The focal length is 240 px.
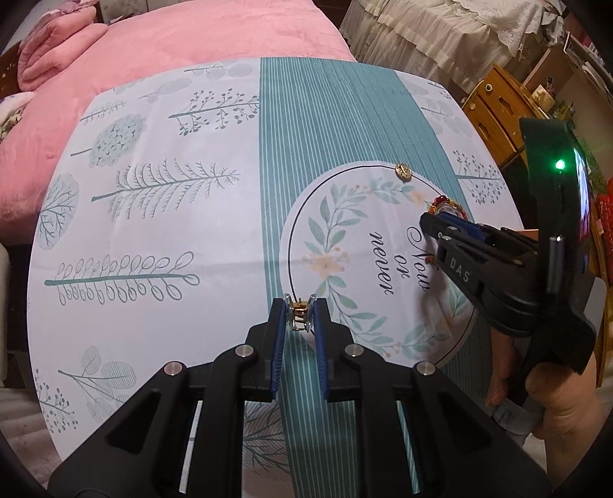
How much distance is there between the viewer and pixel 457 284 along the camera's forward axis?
10.6 cm

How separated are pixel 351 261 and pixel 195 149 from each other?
17.7cm

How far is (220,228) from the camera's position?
175mm

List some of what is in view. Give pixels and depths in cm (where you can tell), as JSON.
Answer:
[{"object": "round gold brooch", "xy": [402, 170], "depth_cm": 21.5}, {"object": "bracelet", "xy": [446, 202]}, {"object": "pink bed", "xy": [184, 34]}, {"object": "printed tablecloth", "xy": [161, 214], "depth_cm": 17.3}]

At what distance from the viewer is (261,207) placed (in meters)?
0.19

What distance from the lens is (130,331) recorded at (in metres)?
0.14

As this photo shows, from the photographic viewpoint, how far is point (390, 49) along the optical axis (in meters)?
0.94

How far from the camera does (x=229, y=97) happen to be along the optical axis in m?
0.23

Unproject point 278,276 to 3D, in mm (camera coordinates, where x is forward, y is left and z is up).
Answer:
(168, 16, -25)

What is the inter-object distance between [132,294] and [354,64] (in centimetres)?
42.2

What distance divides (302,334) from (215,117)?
0.746 ft

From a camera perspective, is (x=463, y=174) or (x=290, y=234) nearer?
(x=290, y=234)

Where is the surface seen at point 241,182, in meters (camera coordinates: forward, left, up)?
(0.192, 0.050, 0.049)

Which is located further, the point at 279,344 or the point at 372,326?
the point at 372,326

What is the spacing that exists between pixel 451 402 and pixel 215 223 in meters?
0.18

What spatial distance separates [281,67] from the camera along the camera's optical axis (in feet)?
0.88

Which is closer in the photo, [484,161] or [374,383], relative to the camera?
[374,383]

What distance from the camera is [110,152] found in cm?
19.0
